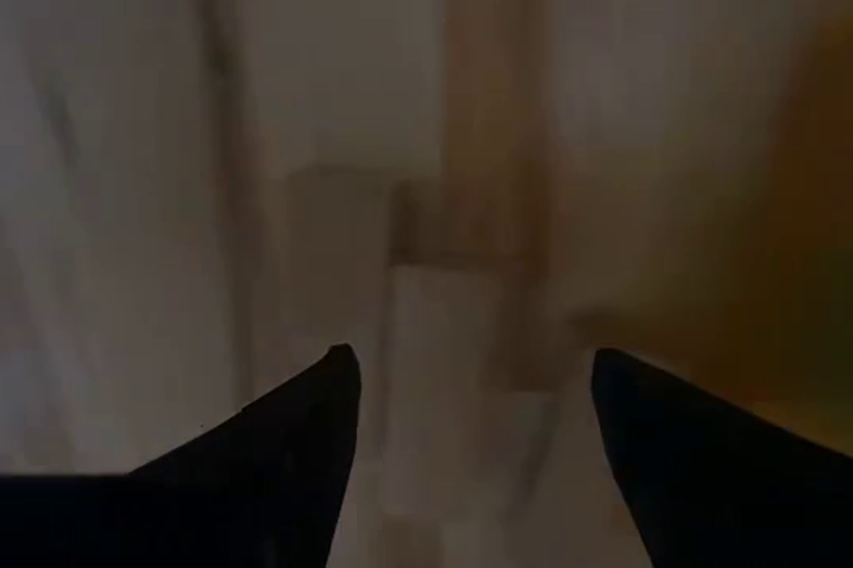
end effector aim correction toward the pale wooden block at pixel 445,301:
Left by 8 mm / up by 4 mm.
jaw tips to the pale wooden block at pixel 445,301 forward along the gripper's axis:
31 mm.
